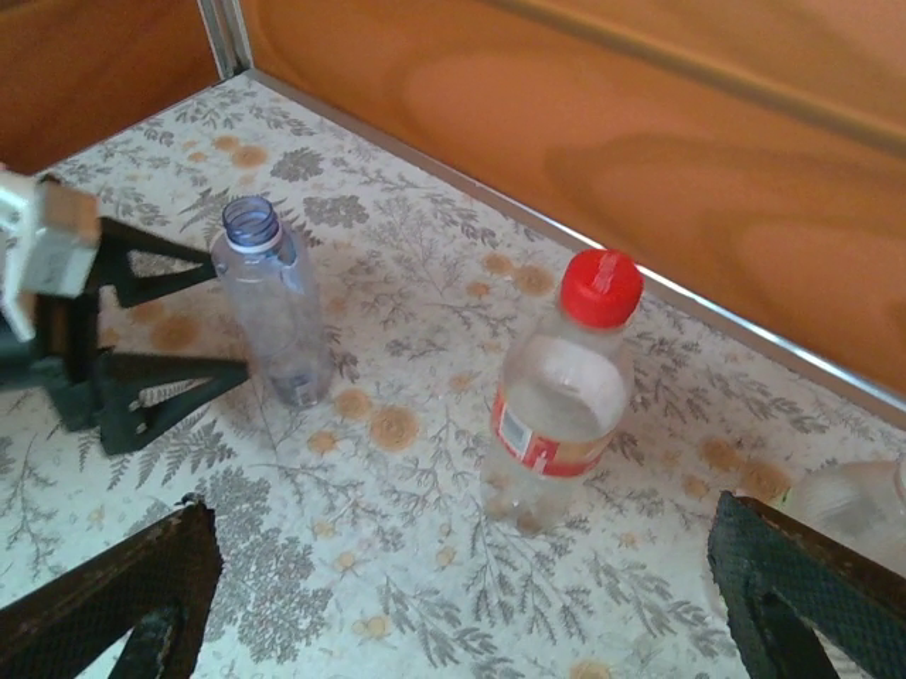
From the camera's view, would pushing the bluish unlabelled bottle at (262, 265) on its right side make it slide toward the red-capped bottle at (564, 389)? no
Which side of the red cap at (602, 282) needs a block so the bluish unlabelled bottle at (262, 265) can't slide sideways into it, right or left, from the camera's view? left
